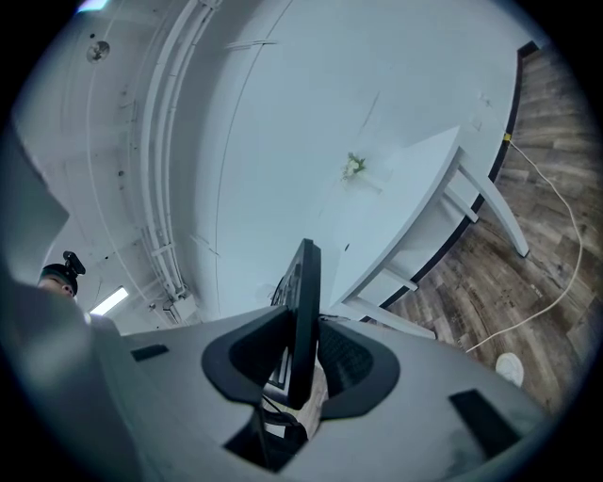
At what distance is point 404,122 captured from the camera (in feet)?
2.145

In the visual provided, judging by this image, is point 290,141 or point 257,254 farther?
point 257,254

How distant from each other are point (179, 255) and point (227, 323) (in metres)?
3.646

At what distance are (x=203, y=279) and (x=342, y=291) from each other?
9.485ft

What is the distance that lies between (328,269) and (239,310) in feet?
7.081

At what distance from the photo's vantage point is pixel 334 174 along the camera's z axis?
97.7 centimetres

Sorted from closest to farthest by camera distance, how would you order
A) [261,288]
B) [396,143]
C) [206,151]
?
[396,143] < [206,151] < [261,288]

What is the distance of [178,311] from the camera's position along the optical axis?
2612mm

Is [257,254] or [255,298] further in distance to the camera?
[255,298]

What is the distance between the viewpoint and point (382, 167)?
32.94 inches

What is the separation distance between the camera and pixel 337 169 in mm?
956

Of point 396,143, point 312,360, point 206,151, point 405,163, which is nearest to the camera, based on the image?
point 312,360

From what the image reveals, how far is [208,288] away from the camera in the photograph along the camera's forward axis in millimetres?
2591

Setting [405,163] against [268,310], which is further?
[405,163]

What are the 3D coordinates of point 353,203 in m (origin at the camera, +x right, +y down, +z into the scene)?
(0.389, -0.270, 1.018)

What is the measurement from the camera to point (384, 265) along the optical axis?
51.1 centimetres

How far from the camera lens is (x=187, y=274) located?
2.764m

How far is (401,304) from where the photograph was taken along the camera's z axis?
1105mm

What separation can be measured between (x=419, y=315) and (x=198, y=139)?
109.10 inches

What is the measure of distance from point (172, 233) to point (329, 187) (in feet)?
10.162

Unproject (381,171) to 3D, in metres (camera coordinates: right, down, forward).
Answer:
(0.545, -0.469, 0.855)

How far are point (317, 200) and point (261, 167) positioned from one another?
22.95 inches

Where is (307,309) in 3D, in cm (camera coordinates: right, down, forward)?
(0.4, 5.2, 10.0)
